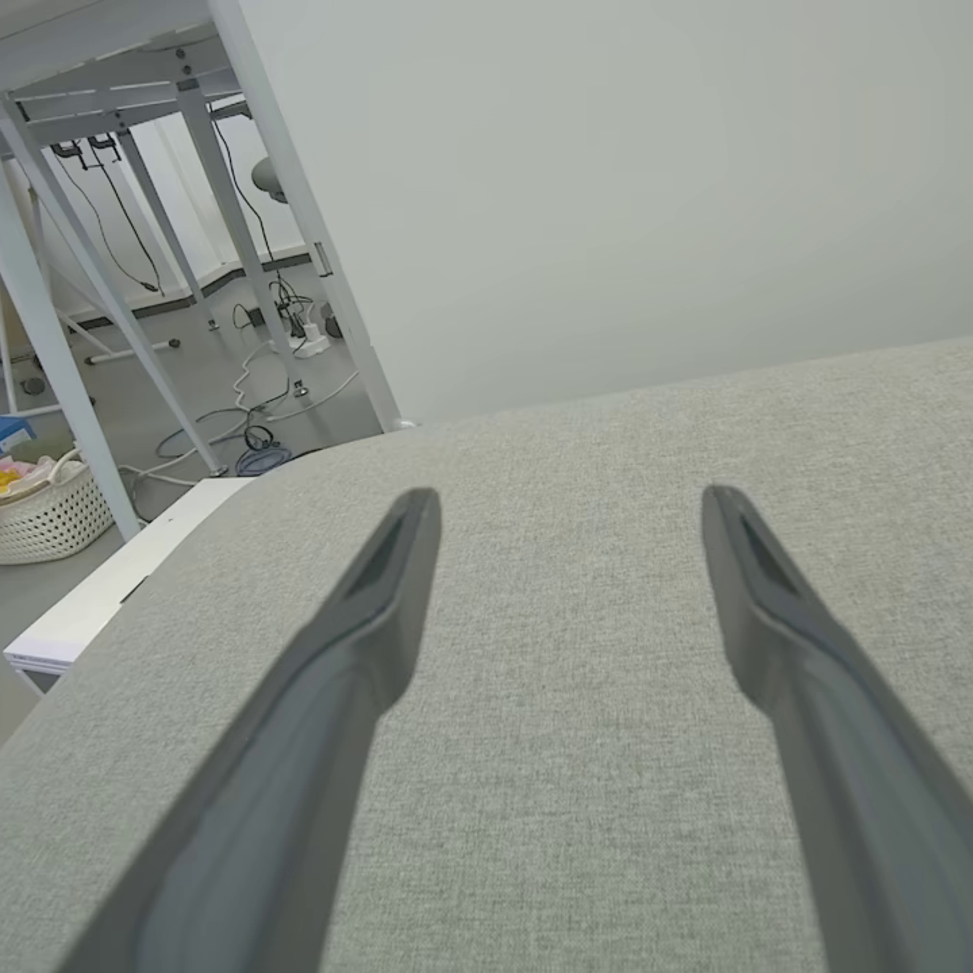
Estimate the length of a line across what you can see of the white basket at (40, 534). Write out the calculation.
True span ~ 12.9 cm
Endpoints: (19, 498), (55, 558)
Span in the image = sqrt((55 - 19)**2 + (558 - 498)**2) = 70 px
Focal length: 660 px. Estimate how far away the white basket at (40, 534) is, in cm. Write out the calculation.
Distance = focal length * true span / span in the image = 660 * 12.9 / 70 = 121.6 cm
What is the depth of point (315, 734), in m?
0.066
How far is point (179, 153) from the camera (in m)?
2.577
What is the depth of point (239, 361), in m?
2.036
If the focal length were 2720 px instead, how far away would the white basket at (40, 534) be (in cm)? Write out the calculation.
Distance = focal length * true span / span in the image = 2720 * 12.9 / 70 = 501.3 cm
